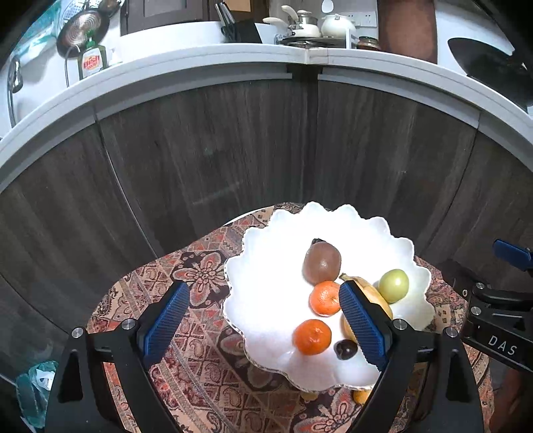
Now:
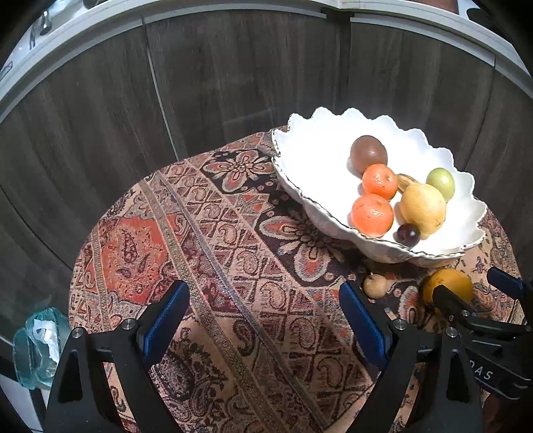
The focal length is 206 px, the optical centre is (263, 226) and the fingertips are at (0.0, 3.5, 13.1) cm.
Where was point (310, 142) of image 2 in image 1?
[265, 258]
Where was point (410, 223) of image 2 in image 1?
[348, 340]
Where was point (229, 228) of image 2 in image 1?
[197, 344]
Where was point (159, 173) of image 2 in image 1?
[136, 274]
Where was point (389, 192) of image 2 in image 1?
[334, 309]
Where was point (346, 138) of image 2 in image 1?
[303, 238]
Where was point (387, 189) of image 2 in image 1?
[330, 310]
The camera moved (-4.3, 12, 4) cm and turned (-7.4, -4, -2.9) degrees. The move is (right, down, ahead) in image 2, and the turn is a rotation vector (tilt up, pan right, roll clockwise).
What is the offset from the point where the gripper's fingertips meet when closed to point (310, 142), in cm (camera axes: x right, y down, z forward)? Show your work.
Match in image 1: (265, 258)
Lens distortion: small
Without the rotation = (265, 258) rotated by (7.4, 4, 2.9) degrees = (278, 232)
Disparity in y = 232 − 142 = 90 px
Pixels from centre = 232 − 226 = 6 px
Depth = (focal length × move down − pixels from centre × move ahead) ÷ disparity = (206 × 12 − 6 × 4) ÷ 90 = (2472 − 24) ÷ 90 = 2448 ÷ 90 = 27.2 cm
Right of the camera ≈ 6.7 cm
Down from the camera ≈ -11.9 cm
Offset = (right, down, depth) − fingertips = (6.7, -11.9, 27.2) − (0.0, 3.5, 13.1) = (6.7, -15.4, 14.1) cm
Between the fingers? no
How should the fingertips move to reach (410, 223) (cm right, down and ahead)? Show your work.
Match in image 1: (348, 340)
Lens distortion: too large to triangulate
Depth by eye ≈ 17.3 cm
Right of the camera ≈ 15.1 cm
Down from the camera ≈ -0.2 cm
Offset = (right, down, depth) − fingertips = (15.1, -0.2, 17.3) − (0.0, 3.5, 13.1) = (15.1, -3.7, 4.2) cm
Between the fingers? no
